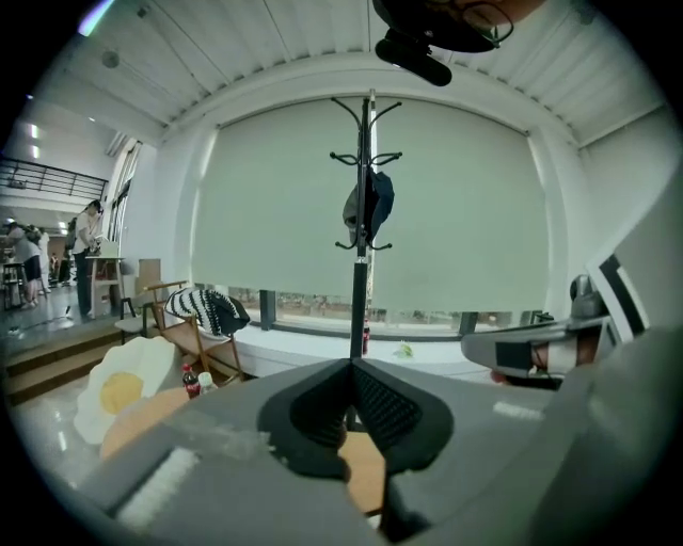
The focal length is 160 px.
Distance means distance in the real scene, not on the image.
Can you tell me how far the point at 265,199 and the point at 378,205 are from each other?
1.002 meters

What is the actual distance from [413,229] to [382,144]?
0.691 meters

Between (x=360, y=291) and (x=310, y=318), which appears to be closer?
(x=360, y=291)

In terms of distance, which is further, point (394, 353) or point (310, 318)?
point (310, 318)

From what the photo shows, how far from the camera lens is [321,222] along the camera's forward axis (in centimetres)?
105.0

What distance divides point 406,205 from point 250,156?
1.363 metres

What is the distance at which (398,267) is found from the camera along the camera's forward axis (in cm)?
101.2

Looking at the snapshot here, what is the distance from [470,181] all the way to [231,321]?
1.854 metres

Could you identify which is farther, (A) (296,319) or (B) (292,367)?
(A) (296,319)

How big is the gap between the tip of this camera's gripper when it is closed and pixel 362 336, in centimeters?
50.1

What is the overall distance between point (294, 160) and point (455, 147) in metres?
1.267

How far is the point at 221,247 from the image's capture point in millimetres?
1150

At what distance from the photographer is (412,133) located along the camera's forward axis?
946 mm

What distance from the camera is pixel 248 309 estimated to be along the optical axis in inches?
50.86

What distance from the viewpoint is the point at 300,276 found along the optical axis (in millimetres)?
1087

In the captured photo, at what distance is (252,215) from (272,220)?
197 millimetres

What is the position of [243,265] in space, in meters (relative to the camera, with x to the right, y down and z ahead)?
(-0.803, -0.081, 1.132)

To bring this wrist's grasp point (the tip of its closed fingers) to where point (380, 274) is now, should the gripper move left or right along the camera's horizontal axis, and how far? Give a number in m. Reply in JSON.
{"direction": "right", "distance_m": 0.212}

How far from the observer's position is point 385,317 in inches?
47.69

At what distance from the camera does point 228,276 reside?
1155 mm

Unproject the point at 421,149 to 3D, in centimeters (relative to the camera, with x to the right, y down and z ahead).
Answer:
(55.3, -93.6, 95.0)

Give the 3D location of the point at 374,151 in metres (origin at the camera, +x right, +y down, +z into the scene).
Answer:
(0.200, -0.898, 0.989)

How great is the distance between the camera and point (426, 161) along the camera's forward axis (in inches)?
37.55

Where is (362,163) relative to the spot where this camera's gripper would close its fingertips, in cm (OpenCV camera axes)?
(5.0, -46.7, 41.2)

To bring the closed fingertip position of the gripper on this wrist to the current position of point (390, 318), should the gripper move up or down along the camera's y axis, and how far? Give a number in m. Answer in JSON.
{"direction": "down", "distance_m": 0.283}
